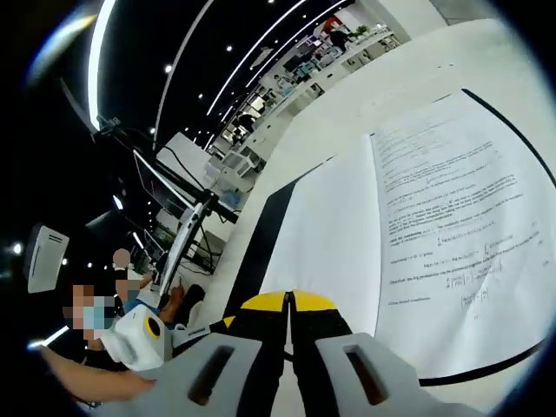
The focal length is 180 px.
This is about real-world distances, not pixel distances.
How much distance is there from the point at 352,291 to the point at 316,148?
0.350 m

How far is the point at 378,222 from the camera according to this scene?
0.516 feet

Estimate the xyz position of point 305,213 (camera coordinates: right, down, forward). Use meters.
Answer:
(0.031, 0.002, 0.282)

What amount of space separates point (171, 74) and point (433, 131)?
11.246 feet

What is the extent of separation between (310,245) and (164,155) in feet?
15.534

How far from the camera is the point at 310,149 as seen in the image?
441mm

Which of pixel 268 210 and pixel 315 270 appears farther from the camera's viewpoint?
pixel 268 210

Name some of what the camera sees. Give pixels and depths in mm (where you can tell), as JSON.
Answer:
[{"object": "printed page", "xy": [444, 217]}, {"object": "open folder", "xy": [265, 239], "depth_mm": 346}, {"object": "white worktop", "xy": [434, 69]}]

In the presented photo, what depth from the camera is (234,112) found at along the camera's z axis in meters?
5.046

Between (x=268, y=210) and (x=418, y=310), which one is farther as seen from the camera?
(x=268, y=210)

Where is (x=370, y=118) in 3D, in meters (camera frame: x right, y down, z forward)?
(0.166, -0.183, 0.297)

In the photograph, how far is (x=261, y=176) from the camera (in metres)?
0.666

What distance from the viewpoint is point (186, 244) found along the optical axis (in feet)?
1.389

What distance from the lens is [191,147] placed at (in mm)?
4095

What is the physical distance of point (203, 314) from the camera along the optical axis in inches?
14.74

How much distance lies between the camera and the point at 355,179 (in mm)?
222

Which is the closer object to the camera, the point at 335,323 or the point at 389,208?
the point at 335,323

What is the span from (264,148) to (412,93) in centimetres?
264.2
